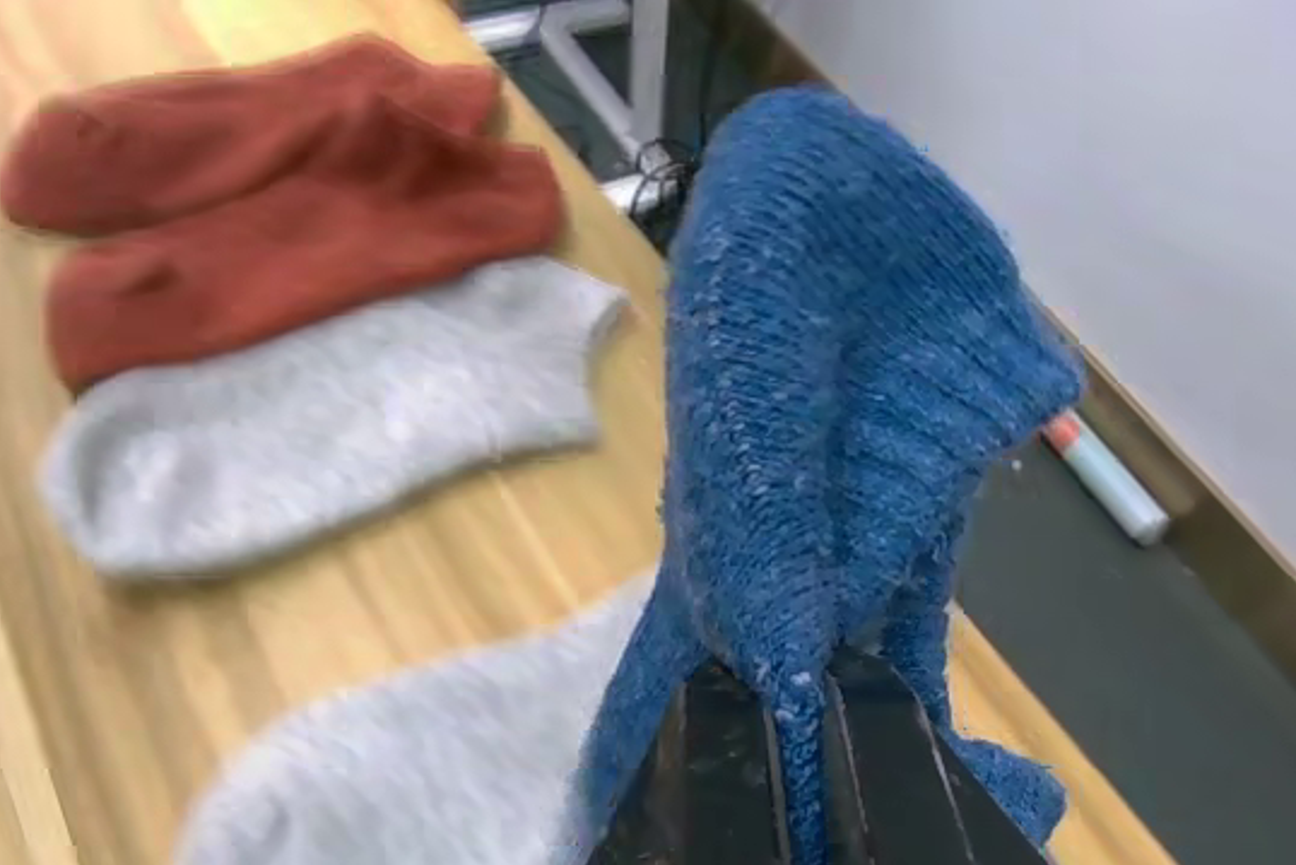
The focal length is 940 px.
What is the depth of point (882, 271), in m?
0.104
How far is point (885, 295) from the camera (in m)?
0.104
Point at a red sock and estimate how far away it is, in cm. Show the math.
Pixel: (124, 155)
Edge pixels: (0, 180), (496, 81)
Size in the image = √((496 - 0)² + (180 - 81)²) = 506 px
Actual size ≈ 18.5 cm
Distance from the camera = focal length · actual size / size in the image = 940 · 18.5 / 506 = 34.4 cm
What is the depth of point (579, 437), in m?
0.317
